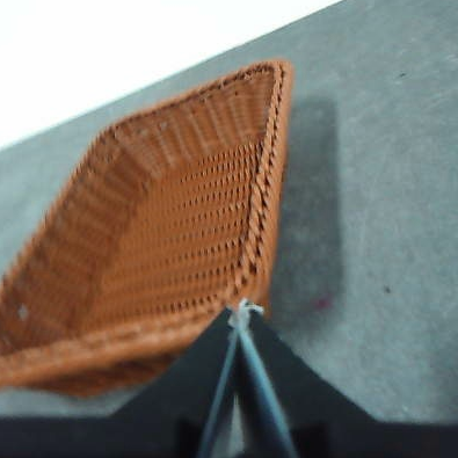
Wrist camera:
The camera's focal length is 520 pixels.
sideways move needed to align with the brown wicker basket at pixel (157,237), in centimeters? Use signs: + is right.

-7

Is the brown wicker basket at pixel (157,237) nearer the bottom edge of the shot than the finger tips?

no

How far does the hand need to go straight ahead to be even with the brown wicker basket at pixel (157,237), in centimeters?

25

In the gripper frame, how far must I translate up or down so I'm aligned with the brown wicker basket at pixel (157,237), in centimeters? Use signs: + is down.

9

